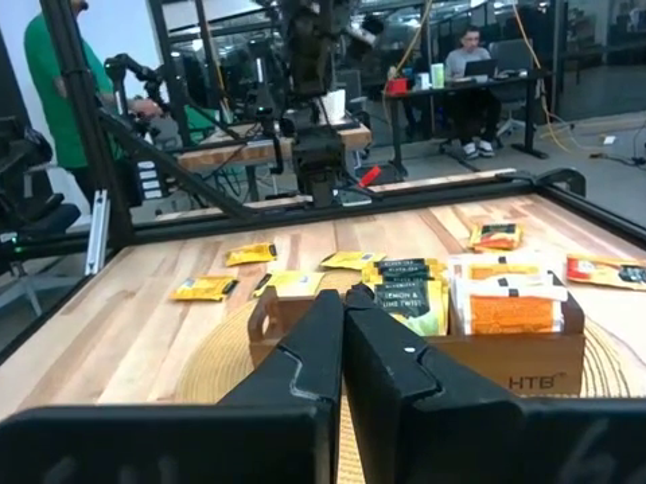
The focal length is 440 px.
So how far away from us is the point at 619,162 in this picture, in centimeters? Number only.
375.5
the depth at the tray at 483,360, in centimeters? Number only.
31.3
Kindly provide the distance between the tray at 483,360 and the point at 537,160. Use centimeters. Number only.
409.7
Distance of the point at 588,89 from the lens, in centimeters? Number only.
443.6
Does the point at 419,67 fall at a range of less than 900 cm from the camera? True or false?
True
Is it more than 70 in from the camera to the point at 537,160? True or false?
True
